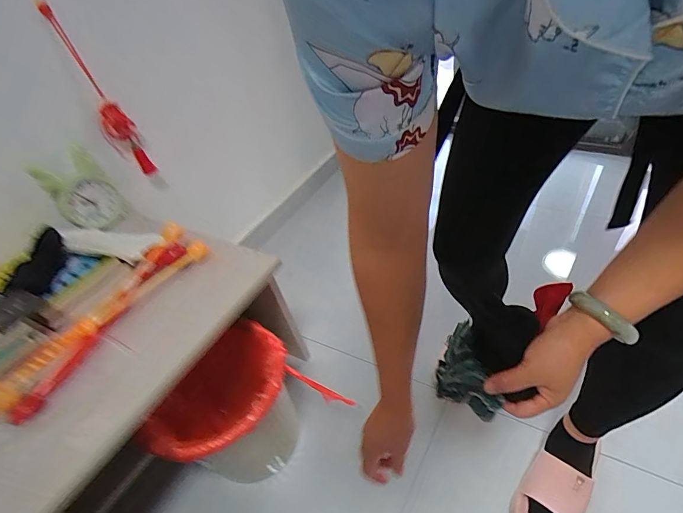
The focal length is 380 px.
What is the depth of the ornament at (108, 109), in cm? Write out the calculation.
Edge pixels: (35, 5), (157, 174)
True size ≈ 42.7 cm
Size in pixels = √((157 − 35)² + (174 − 5)²) = 208 px
Depth = focal length × true size / size in pixels = 380 × 42.7 / 208 = 78.0 cm
